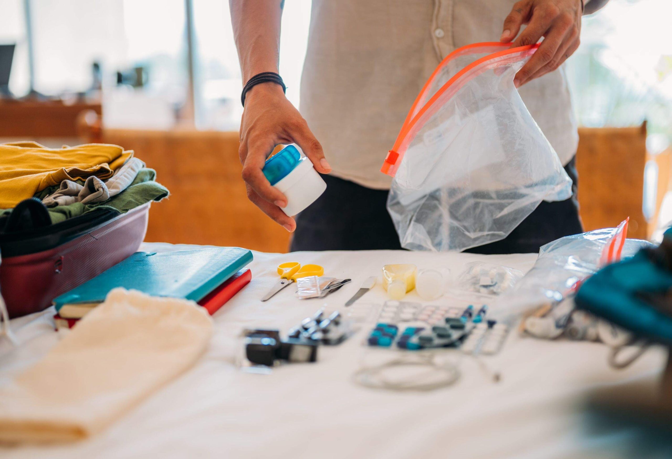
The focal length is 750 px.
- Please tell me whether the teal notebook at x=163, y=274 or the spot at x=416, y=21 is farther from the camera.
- The spot at x=416, y=21.
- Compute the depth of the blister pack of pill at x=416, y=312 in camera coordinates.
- 79.6 cm.
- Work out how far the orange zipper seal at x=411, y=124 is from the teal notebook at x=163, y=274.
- 34.0 cm.
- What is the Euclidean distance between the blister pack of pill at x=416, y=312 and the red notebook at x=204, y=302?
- 23.2 cm.
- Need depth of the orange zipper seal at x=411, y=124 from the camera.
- 90.5 cm.
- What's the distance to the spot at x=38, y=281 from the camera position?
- 82.6 cm.
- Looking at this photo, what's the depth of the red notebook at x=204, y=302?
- 83.1 cm.
